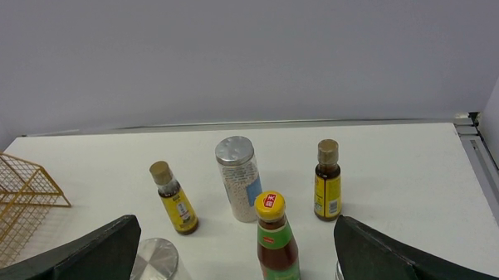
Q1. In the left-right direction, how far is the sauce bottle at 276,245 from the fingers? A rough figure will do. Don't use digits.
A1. two inches to the right

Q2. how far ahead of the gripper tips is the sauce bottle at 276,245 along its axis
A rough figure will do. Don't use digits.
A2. four inches

